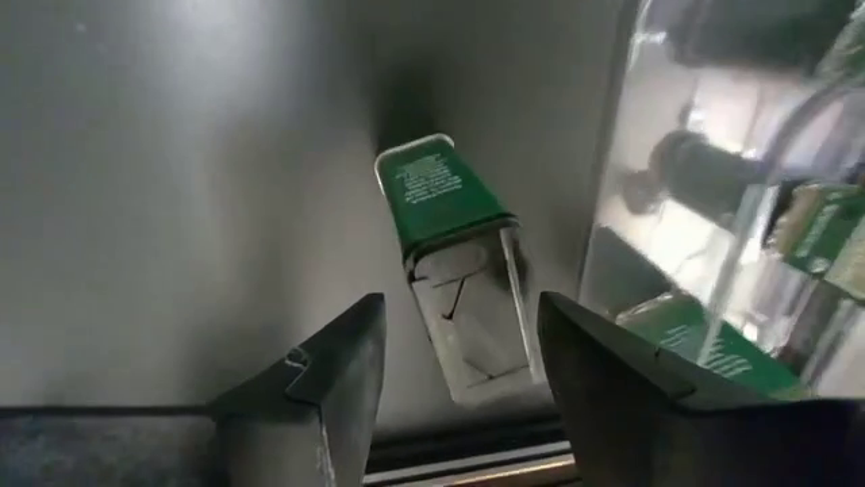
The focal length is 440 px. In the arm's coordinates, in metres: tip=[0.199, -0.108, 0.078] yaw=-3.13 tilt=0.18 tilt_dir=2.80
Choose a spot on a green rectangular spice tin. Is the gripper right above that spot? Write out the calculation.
Green rectangular spice tin: pixel (443, 203)
Where the gripper would land: (465, 301)
Gap right in the picture ≈ -0.003 m
Gap up in the picture ≈ 0.021 m
Picture right, in the arm's axes = (cos(yaw), sin(yaw)) = (cos(-3.13), sin(-3.13)) = (-1.000, -0.012)
Picture up, in the arm's axes = (-sin(yaw), cos(yaw)) = (0.012, -1.000)
Move = gap right * picture right + gap up * picture up = -0.003 * (-1.000, -0.012) + 0.021 * (0.012, -1.000) = (0.003, -0.021) m
Goal = tip + move = (0.199, -0.108) + (0.003, -0.021) = (0.202, -0.129) m
Distance to move = sqrt(0.003^2 + (-0.021)^2) = 0.021 m
Lined up (within 0.02 m)? 0.021 >= 0.02, so no
